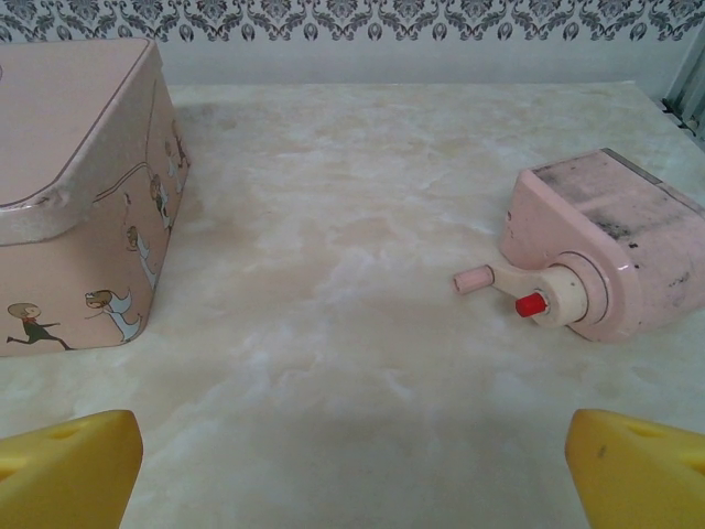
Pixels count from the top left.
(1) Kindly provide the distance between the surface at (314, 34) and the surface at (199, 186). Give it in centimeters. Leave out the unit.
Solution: 20.5
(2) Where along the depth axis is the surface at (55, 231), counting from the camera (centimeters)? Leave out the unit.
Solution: 15.8
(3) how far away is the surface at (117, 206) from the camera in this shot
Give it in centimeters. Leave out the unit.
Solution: 19.3
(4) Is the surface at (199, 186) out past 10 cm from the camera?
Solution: Yes.
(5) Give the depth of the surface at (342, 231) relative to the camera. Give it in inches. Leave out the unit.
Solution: 10.5
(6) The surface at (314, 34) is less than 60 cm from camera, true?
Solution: Yes.
